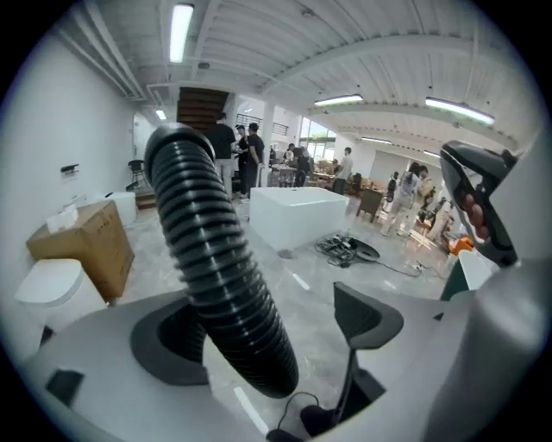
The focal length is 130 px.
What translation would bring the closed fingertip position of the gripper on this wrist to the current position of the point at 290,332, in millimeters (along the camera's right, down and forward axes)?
(95, 675, 604)

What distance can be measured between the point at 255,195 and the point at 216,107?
3534 millimetres

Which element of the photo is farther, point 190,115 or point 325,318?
point 190,115

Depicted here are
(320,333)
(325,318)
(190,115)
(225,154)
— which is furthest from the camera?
(190,115)

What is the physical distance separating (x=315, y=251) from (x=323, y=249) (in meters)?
0.158

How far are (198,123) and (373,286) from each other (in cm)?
554.0

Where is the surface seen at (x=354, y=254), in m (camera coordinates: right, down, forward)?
(1.036, 0.405, 1.530)

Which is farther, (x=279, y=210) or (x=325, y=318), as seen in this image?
(x=279, y=210)

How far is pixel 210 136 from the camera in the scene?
2.039m

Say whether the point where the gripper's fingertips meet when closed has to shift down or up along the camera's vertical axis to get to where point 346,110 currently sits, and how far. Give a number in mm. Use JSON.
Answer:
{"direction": "up", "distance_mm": 3089}

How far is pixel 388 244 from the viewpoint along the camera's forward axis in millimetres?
1943

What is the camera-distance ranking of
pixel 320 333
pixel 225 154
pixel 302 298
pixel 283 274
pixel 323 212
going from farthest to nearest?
pixel 225 154, pixel 323 212, pixel 283 274, pixel 302 298, pixel 320 333

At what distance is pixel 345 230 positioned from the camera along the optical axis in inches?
89.88

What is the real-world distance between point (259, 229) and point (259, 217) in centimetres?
17.0

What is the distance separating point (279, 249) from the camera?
1467mm

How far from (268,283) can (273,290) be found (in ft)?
0.271

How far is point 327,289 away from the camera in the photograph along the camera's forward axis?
3.493 ft

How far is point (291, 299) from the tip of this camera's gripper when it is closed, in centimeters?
102.1

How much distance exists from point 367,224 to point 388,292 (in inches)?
79.92

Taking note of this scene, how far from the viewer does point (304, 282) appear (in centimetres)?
112.2

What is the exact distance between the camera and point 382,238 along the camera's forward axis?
2.129 m

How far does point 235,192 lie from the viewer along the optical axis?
3.402 meters

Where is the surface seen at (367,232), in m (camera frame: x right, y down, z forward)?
(1.869, 0.189, 2.294)

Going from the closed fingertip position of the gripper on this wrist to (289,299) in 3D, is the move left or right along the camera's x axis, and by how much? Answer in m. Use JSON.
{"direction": "right", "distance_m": 0.109}

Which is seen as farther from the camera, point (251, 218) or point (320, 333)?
point (251, 218)

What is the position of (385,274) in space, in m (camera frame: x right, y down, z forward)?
(1.339, 0.628, 1.243)

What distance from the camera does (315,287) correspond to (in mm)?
1085
